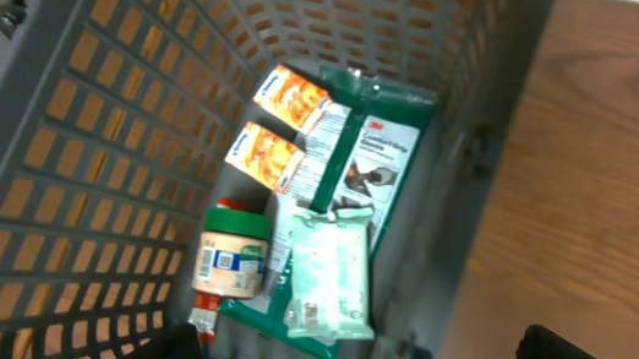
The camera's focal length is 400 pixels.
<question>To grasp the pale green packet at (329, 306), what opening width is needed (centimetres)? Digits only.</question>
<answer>7.5</answer>
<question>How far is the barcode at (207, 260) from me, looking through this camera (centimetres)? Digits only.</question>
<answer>37.7</answer>
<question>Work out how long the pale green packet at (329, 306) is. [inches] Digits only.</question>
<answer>4.9</answer>
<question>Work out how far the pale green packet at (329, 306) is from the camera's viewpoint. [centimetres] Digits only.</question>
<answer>39.1</answer>
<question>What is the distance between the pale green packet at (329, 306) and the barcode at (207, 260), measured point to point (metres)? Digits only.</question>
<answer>0.126</answer>
